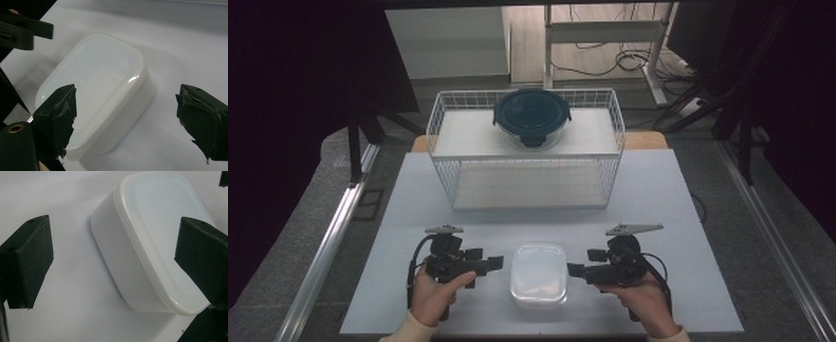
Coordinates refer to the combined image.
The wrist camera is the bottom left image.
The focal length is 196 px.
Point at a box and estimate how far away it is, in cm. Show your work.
Pixel: (154, 237)
Edges: (126, 176), (195, 314)
Apparent span = sqrt((195 - 126)**2 + (314 - 176)**2) = 154 px
Real span ~ 11.8 cm
Depth = focal length * real span / apparent span = 196 * 11.8 / 154 = 15.0 cm
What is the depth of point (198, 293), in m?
0.15
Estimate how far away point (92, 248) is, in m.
0.20
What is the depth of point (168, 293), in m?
0.14
